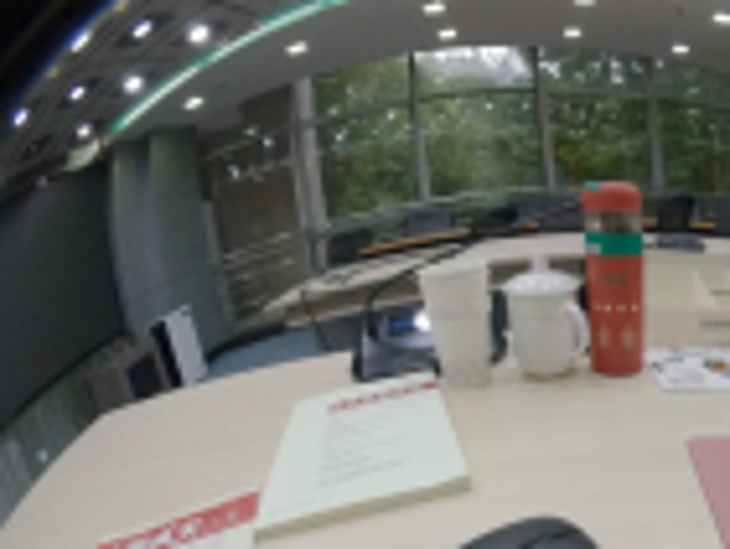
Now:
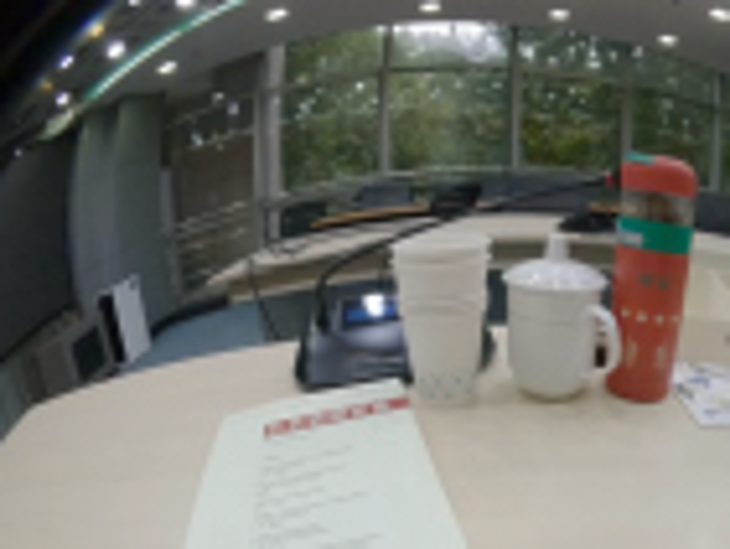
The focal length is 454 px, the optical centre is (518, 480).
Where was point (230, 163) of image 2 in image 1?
[271, 194]
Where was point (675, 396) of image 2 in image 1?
[649, 370]
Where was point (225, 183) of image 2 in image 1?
[268, 215]
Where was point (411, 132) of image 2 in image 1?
[449, 157]
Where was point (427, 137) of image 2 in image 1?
[465, 161]
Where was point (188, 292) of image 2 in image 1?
[242, 320]
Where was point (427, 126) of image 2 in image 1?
[464, 151]
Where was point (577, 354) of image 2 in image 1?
[561, 342]
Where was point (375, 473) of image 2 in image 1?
[409, 427]
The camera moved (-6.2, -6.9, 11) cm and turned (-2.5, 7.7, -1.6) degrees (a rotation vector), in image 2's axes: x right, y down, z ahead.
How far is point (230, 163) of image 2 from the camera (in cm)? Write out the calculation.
In image 1: (271, 194)
Lens distortion: too large to triangulate
Depth ~ 309.2 cm
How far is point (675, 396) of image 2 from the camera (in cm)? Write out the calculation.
In image 1: (649, 370)
Lens distortion: too large to triangulate
Depth ~ 42.0 cm
